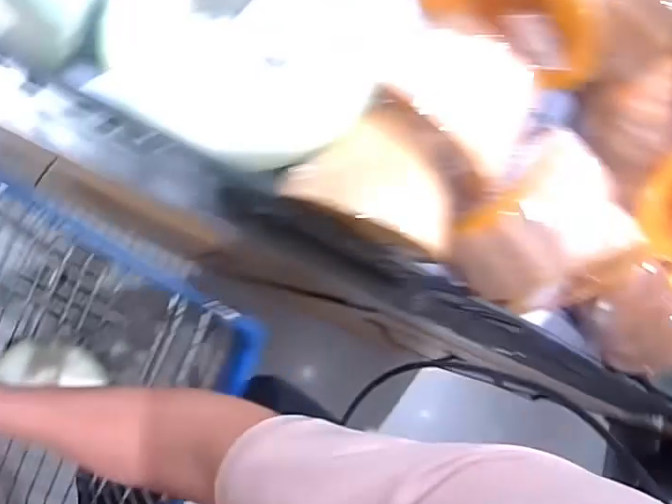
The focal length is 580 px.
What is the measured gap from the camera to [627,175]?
526 mm

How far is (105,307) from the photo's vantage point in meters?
0.721

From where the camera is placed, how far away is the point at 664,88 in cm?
46.6

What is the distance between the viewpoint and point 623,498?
209 millimetres

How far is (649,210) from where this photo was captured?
55.8cm

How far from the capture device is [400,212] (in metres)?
0.384

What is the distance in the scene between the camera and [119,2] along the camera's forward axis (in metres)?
0.308

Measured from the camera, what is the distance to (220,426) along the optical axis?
0.353 m

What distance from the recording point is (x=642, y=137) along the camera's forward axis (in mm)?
505
